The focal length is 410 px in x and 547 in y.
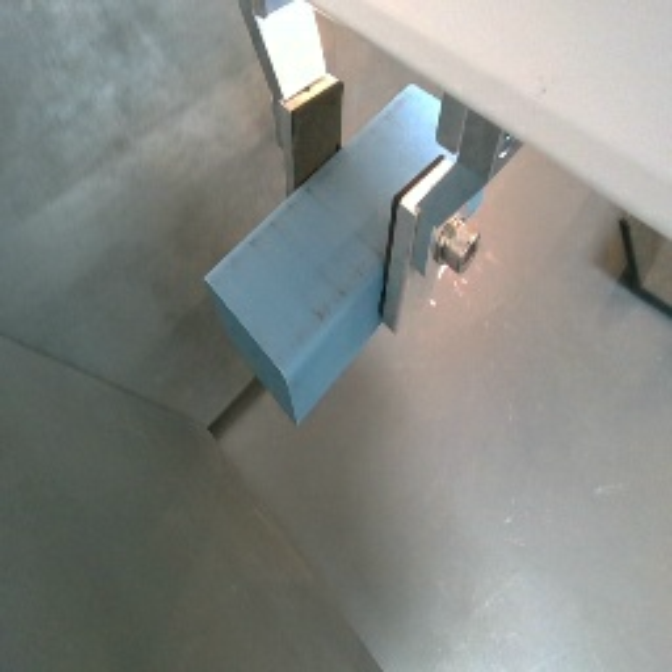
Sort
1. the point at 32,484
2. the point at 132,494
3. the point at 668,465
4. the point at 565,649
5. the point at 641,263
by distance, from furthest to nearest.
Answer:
the point at 641,263
the point at 668,465
the point at 565,649
the point at 132,494
the point at 32,484

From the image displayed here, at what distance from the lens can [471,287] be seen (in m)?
0.286

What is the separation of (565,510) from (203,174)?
24.2 centimetres

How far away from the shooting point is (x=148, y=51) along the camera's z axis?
223 millimetres

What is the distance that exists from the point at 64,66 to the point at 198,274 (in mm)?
100

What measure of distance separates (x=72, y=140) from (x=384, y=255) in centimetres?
17.4

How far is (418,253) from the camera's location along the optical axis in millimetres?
115

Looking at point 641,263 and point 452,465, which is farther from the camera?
point 641,263

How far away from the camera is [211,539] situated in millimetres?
176

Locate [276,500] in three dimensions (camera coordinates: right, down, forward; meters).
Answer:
(-0.028, 0.066, 0.224)

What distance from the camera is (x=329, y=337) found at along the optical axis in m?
0.124

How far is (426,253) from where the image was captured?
113 millimetres

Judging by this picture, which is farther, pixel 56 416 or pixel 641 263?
pixel 641 263

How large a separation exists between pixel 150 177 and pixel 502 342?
22.4cm

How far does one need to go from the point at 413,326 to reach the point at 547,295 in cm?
9.6

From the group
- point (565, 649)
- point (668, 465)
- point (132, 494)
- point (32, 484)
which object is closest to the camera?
point (32, 484)

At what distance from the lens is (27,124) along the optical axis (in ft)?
0.645

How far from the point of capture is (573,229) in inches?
12.11

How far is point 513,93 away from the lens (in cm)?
6.4

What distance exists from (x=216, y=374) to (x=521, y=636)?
0.607 ft

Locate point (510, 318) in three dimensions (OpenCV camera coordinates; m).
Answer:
(0.122, -0.010, 0.273)

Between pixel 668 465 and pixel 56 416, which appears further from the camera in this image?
pixel 668 465

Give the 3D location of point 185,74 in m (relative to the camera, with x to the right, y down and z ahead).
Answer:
(-0.081, -0.113, 0.232)
